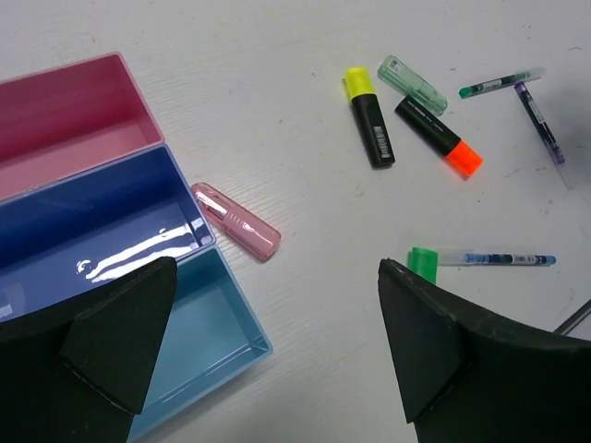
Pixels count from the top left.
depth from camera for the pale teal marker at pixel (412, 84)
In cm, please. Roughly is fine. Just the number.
39
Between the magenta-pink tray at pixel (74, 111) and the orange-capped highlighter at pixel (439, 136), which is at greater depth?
orange-capped highlighter
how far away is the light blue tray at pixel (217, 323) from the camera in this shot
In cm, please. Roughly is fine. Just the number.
28
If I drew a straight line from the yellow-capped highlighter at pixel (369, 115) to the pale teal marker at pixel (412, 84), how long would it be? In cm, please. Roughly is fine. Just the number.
7
